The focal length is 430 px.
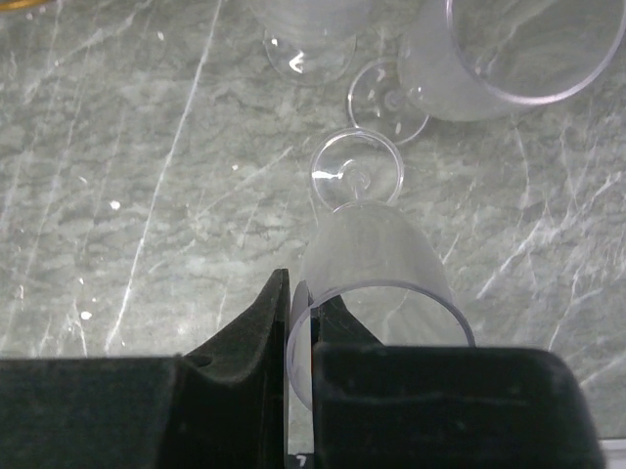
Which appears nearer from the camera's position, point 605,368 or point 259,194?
point 259,194

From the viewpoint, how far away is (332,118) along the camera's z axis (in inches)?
12.67

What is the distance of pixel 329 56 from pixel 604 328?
0.325 meters

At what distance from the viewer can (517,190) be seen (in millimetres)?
334

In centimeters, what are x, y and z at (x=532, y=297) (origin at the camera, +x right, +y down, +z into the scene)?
(18.5, 5.3, 35.1)

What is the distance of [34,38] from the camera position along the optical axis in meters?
0.308

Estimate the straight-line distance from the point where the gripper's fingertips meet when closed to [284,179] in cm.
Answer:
19.1

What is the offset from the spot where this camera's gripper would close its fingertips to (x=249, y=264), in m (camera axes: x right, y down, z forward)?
(-0.049, 0.006, 0.191)

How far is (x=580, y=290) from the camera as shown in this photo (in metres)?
0.351

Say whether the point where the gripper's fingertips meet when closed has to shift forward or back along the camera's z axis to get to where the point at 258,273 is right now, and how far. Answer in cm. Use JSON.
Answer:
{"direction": "forward", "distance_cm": 19.2}

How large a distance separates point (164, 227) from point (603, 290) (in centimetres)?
36.6

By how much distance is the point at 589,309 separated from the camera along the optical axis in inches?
13.94

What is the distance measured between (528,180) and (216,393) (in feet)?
1.143

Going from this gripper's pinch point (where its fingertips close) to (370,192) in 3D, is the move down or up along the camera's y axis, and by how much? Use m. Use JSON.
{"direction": "up", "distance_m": 0.051}

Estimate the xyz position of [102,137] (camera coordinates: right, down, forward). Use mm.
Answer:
(-158, -73, 321)

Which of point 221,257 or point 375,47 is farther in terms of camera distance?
point 221,257

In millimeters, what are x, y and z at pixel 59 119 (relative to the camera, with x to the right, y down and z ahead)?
(-189, -86, 318)

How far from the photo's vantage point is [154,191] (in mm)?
329

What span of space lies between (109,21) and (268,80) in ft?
0.397

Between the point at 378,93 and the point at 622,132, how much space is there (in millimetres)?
200

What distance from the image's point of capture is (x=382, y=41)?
0.313 metres

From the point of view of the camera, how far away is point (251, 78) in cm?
31.6

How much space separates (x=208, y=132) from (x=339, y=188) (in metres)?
0.108

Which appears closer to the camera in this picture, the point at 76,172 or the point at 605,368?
the point at 76,172

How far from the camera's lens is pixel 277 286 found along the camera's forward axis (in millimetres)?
127
